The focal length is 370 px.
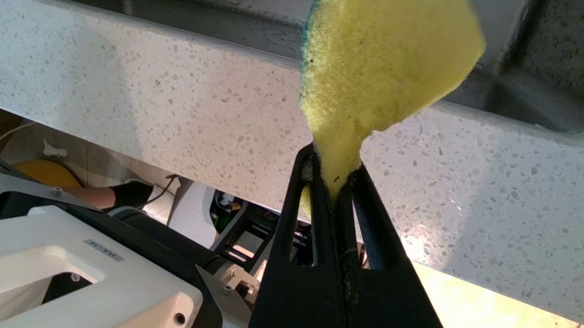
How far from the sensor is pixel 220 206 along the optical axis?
1098 millimetres

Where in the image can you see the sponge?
(383, 46)

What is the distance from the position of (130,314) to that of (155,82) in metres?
0.17

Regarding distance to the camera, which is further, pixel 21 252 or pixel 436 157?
pixel 21 252

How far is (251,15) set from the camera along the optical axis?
0.42m

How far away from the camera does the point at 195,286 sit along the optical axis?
1.193 feet

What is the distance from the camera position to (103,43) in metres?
0.26

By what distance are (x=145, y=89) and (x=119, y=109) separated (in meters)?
0.03

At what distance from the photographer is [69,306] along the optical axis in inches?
9.84

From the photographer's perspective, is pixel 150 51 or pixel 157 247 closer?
pixel 150 51

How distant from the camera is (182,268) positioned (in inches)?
14.81

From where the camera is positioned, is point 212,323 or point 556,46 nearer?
point 556,46

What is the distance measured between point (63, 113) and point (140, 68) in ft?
0.29

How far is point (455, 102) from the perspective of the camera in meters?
0.21

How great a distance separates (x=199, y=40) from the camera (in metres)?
0.24

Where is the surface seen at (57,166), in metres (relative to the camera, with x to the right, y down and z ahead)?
(-0.980, 0.011, 1.514)

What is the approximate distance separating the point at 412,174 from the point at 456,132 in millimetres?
34

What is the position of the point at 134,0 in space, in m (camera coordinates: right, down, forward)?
(-0.148, -0.154, 0.345)
